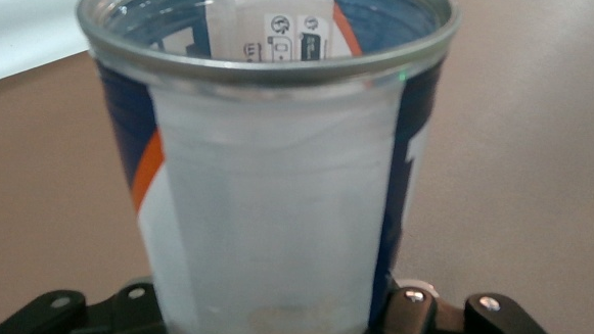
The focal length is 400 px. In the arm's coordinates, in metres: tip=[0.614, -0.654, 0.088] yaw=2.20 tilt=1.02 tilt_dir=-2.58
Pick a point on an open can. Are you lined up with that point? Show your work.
Open can: pixel (269, 158)
Going straight down, the gripper lands: below the picture
Gap right in the picture ≈ -0.006 m
Gap up in the picture ≈ -0.040 m (as if seen from straight overhead; perspective puts the point's pixel above the landing spot)
Picture right, in the arm's axes = (cos(yaw), sin(yaw)) = (cos(2.20), sin(2.20)) = (-0.589, 0.808)
Picture up, in the arm's axes = (-sin(yaw), cos(yaw)) = (-0.808, -0.589)
Move = gap right × picture right + gap up × picture up = -0.006 × (-0.589, 0.808) + (-0.040) × (-0.808, -0.589) = (0.036, 0.019) m
Goal = tip + move = (0.614, -0.654) + (0.036, 0.019) = (0.650, -0.635) m
Length of the move = √(0.036² + 0.019²) = 0.041 m
Lined up (within 0.02 m)? 0.041 ≥ 0.02, so no
